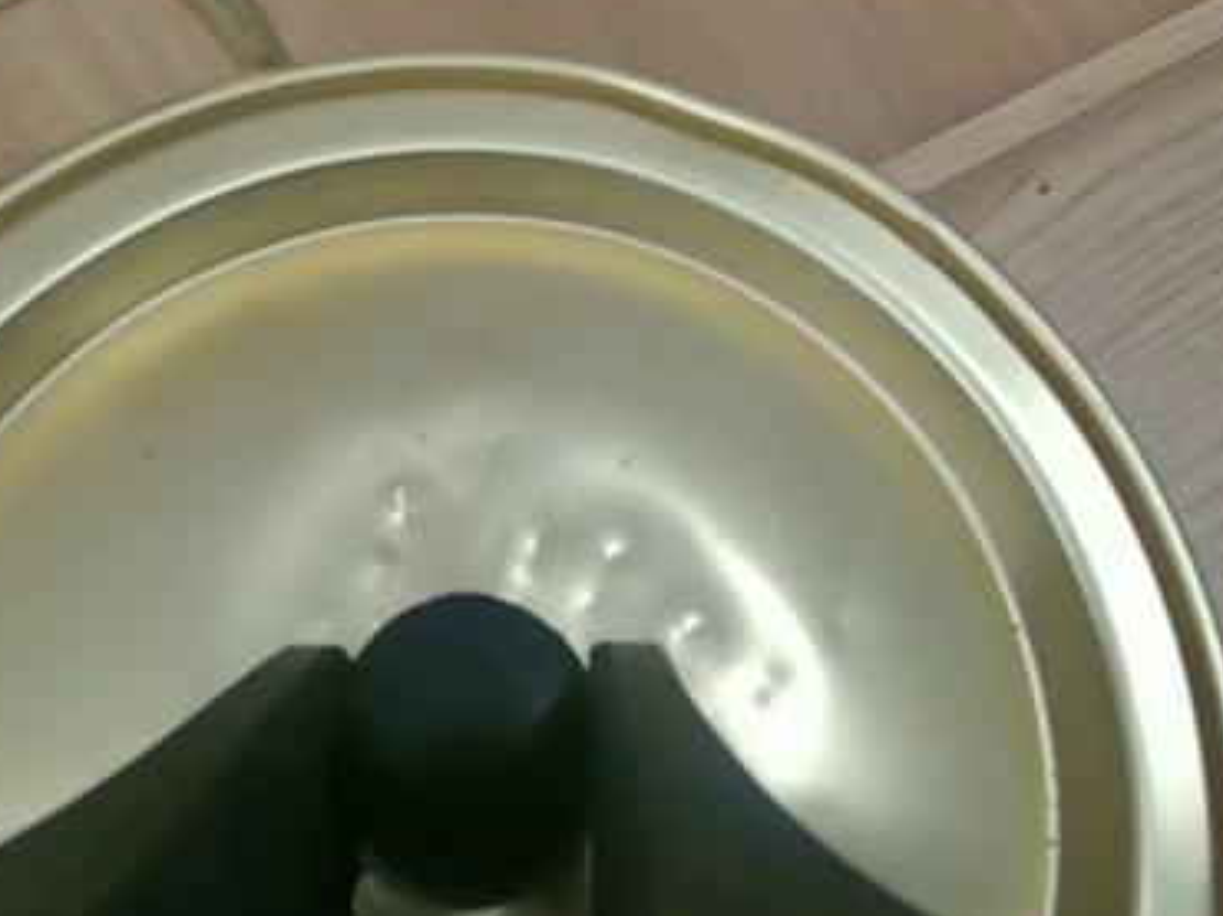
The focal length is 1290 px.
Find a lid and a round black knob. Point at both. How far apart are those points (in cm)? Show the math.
Lid: pixel (325, 348), depth ≈ 14.7 cm
Round black knob: pixel (471, 742), depth ≈ 10.9 cm
Offset in the image plane ≈ 4.0 cm
Depth offset = 14.7 - 10.9 = 3.8 cm
Distance = sqrt(offset in the image plane^2 + depth offset^2) = sqrt(4.0^2 + 3.8^2) = 5.5 cm
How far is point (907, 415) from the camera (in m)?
0.155
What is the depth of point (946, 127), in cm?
25.7
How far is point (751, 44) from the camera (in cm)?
25.9
